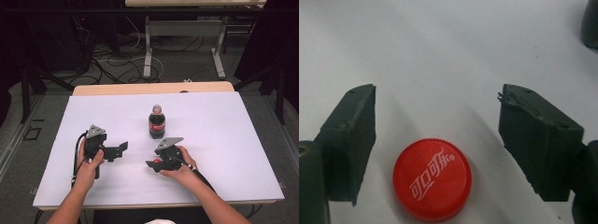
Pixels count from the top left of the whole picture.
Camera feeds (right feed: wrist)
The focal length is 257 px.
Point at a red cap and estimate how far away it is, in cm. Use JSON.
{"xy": [432, 178], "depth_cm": 9.6}
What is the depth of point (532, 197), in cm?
9.7
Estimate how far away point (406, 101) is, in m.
0.12
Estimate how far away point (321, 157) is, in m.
0.07
